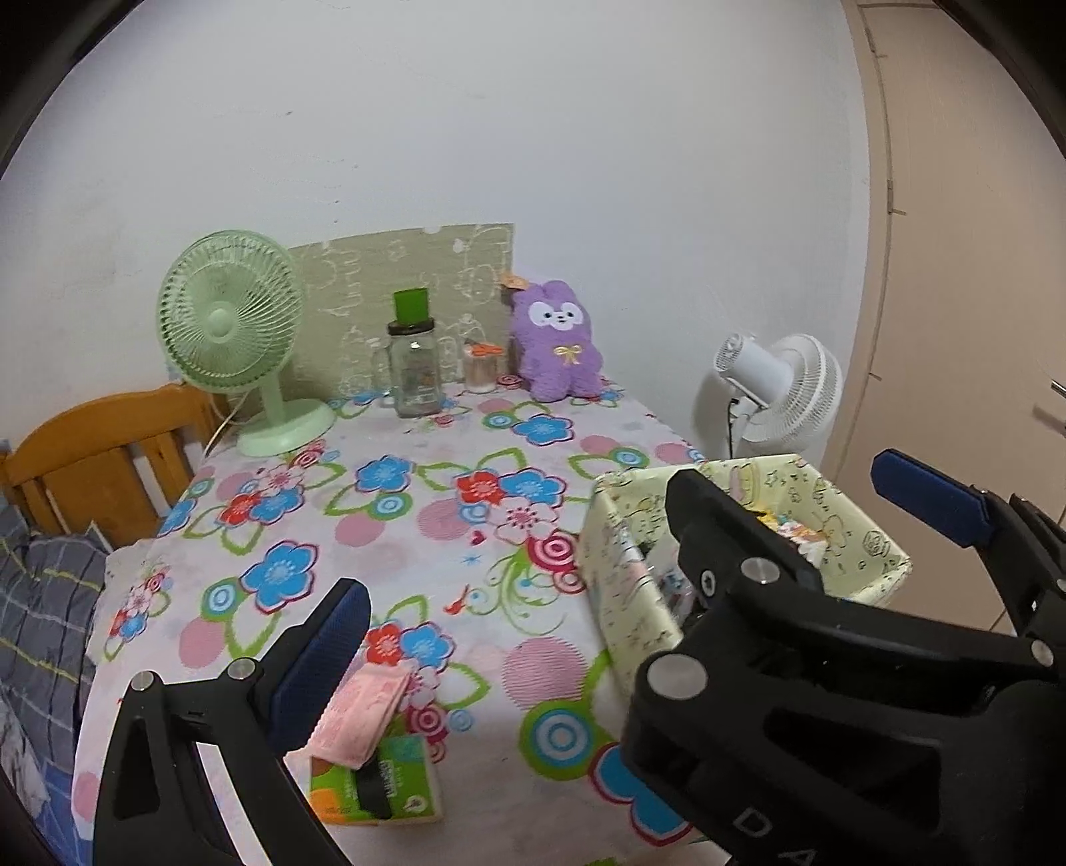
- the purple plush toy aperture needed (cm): 12
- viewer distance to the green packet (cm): 17
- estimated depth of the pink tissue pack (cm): 19
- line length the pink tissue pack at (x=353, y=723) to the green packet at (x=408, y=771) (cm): 5
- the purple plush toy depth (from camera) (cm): 63
